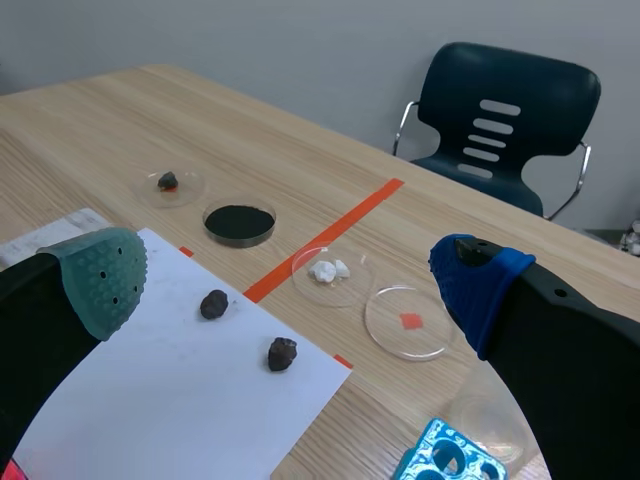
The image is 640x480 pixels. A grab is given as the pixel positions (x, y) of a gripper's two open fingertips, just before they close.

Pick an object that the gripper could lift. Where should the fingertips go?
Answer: [[202, 295], [226, 322]]

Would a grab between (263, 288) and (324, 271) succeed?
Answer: No

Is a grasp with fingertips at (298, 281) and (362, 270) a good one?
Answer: Yes

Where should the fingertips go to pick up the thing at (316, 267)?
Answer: [[299, 280], [358, 266]]

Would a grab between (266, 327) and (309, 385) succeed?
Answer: Yes

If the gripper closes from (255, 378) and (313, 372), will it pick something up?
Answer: No

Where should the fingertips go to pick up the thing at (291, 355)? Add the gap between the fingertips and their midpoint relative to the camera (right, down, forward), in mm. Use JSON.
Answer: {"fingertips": [[257, 357], [308, 358]], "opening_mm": 44, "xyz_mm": [-38, 106, 344]}

